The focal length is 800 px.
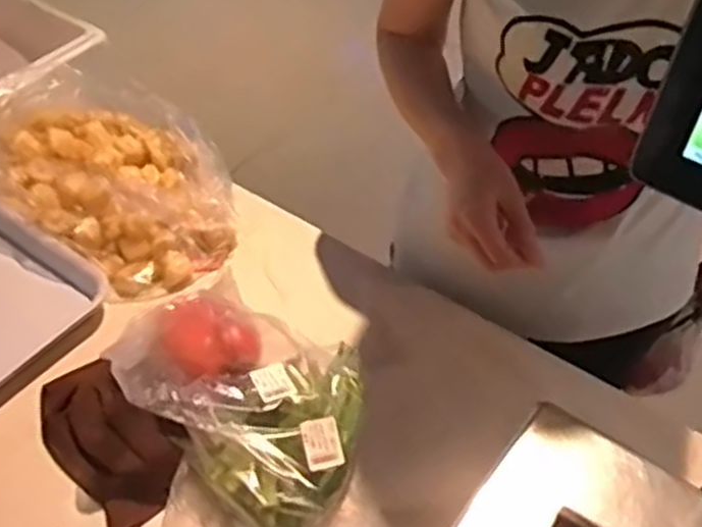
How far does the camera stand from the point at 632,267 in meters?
0.833

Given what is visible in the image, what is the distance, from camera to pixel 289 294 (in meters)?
0.880

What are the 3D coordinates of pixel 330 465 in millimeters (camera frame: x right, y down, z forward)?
(-16, 164, 650)

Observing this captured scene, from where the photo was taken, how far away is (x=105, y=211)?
2.823 ft

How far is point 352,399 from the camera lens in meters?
0.696

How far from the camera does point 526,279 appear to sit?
823 millimetres

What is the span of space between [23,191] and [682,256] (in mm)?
721

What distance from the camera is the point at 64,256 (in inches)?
33.58

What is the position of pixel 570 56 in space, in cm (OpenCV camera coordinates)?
(18.3, -17.3, 65.5)

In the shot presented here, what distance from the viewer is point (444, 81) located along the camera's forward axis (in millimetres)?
840

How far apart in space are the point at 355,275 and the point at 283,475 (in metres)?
0.286

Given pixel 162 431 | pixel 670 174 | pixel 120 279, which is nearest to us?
pixel 670 174

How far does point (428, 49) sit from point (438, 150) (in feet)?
0.494

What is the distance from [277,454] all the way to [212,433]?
72 mm

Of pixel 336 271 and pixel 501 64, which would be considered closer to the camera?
pixel 501 64

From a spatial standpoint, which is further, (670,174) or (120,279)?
(120,279)

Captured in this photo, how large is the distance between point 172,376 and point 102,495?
0.129 metres

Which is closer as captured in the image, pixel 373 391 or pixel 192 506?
pixel 192 506

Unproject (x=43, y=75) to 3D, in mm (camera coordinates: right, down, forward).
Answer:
(-371, -226, 979)

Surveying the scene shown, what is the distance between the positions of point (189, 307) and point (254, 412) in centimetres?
10.3

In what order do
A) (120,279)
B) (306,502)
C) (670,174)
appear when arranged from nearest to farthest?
(670,174) → (306,502) → (120,279)

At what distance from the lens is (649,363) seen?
1.036 meters

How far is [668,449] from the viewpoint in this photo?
2.394 feet
